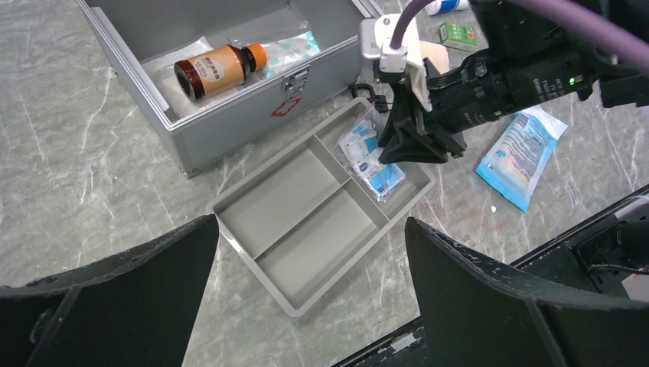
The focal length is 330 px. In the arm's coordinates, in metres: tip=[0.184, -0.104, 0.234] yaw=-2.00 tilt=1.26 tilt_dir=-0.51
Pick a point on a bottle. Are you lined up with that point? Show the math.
Bottle: pixel (215, 70)
Going straight down, the gripper lands at: (262, 272)
Error right in the picture ≈ -0.071 m
Error up in the picture ≈ 0.199 m
Picture right, in the arm's axes = (cos(yaw), sin(yaw)) = (cos(-2.00), sin(-2.00)) = (-0.416, -0.909)
Picture up, in the arm's axes = (-sin(yaw), cos(yaw)) = (0.909, -0.416)
Move = error right × picture right + error up × picture up = -0.071 × (-0.416, -0.909) + 0.199 × (0.909, -0.416) = (0.210, -0.018) m
Goal = tip + move = (0.184, -0.104) + (0.210, -0.018) = (0.394, -0.122) m
Length of the move = √(0.210² + (-0.018)²) = 0.211 m
Lined up (within 0.02 m)? 0.211 ≥ 0.02, so no
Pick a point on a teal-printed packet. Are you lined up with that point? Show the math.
Teal-printed packet: pixel (512, 164)
Going straight down, the gripper lands at: (262, 272)
Error right in the picture ≈ 0.343 m
Error up in the picture ≈ 0.162 m
Picture right, in the arm's axes = (cos(yaw), sin(yaw)) = (cos(-2.00), sin(-2.00)) = (-0.416, -0.909)
Picture up, in the arm's axes = (-sin(yaw), cos(yaw)) = (0.909, -0.416)
Move = error right × picture right + error up × picture up = 0.343 × (-0.416, -0.909) + 0.162 × (0.909, -0.416) = (0.005, -0.379) m
Goal = tip + move = (0.184, -0.104) + (0.005, -0.379) = (0.189, -0.483) m
Length of the move = √(0.005² + (-0.379)²) = 0.379 m
Lined up (within 0.02 m)? 0.379 ≥ 0.02, so no
